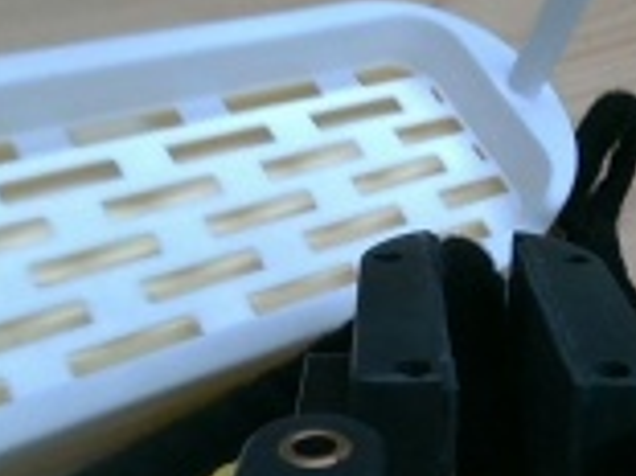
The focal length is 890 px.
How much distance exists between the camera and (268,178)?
0.575 ft

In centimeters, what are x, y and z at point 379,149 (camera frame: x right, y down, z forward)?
(1.3, -1.8, 18.7)

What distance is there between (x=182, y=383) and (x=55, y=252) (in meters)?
0.034

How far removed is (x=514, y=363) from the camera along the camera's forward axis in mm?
93

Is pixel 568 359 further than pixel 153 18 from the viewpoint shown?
No

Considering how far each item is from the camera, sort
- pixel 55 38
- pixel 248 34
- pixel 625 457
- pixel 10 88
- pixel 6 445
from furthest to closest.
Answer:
pixel 55 38 → pixel 248 34 → pixel 10 88 → pixel 6 445 → pixel 625 457

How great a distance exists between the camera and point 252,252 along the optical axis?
16.5 cm

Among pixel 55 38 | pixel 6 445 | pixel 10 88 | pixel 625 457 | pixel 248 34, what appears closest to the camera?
pixel 625 457

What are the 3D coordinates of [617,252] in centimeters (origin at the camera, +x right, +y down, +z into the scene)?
(6.8, 0.3, 19.7)

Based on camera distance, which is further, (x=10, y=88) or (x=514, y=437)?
(x=10, y=88)

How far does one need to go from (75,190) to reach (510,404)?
0.325 ft

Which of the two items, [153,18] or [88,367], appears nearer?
[88,367]

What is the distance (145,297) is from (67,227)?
19 millimetres

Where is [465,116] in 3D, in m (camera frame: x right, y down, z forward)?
(0.033, -0.027, 0.196)

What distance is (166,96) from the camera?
0.585 ft

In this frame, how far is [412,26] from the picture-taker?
0.643 ft

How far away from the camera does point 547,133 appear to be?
18.1 centimetres

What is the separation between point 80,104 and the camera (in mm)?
170

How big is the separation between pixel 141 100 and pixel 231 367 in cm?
5.9

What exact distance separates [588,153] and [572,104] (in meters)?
0.026

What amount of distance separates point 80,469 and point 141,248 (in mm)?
40

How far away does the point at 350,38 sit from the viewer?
193 millimetres

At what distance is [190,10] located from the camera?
0.218m
